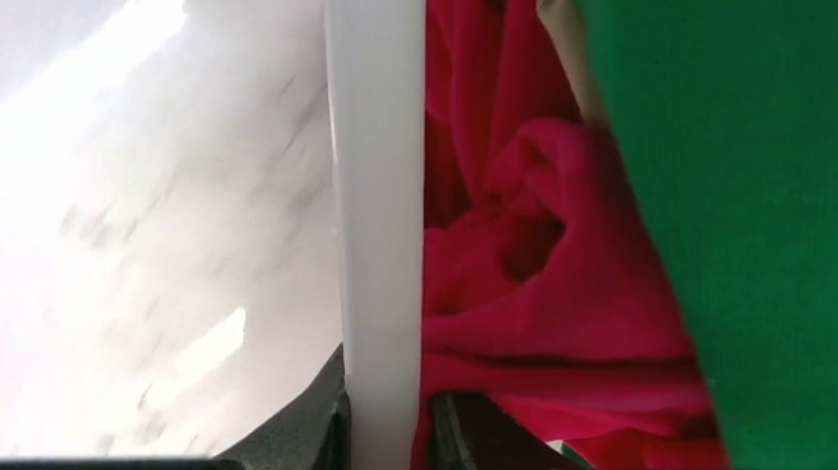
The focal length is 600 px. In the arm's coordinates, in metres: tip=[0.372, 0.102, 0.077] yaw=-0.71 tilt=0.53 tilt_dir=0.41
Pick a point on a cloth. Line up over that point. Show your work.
Cloth: pixel (734, 27)
Where the gripper would land: (350, 266)
Error right in the image ≈ 0.041 m
Error up in the image ≈ 0.077 m
Image right, in the arm's axes = (cos(yaw), sin(yaw)) = (cos(-0.71), sin(-0.71)) = (0.758, -0.652)
Image up, in the arm's axes = (-sin(yaw), cos(yaw)) = (0.652, 0.758)
Move = error right · image right + error up · image up = 0.041 · (0.758, -0.652) + 0.077 · (0.652, 0.758) = (0.081, 0.032) m
New position = tip + move = (0.372, 0.102) + (0.081, 0.032) = (0.453, 0.134) m
Length of the move = √(0.081² + 0.032²) = 0.087 m
Lined up already (within 0.02 m)? 0.087 ≥ 0.02, so no
